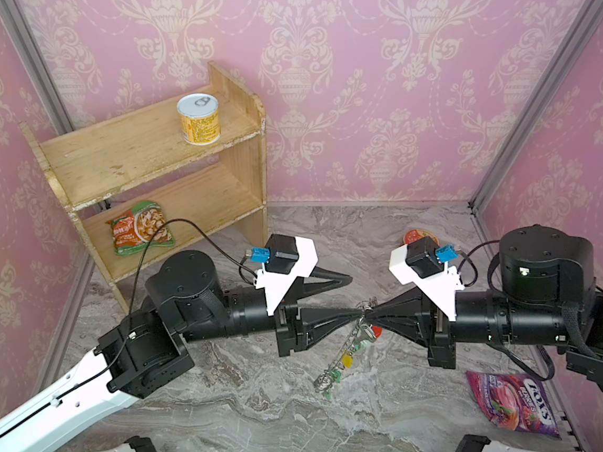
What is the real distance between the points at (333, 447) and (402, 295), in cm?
47.5
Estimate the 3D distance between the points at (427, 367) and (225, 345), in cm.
47.2
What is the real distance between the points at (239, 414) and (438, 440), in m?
0.411
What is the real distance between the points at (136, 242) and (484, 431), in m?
0.834
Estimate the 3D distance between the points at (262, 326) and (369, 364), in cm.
54.7
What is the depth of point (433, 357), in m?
0.438
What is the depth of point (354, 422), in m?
0.818
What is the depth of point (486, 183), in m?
1.188
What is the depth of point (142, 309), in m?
0.461
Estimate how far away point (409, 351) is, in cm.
91.9
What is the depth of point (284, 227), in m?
1.189
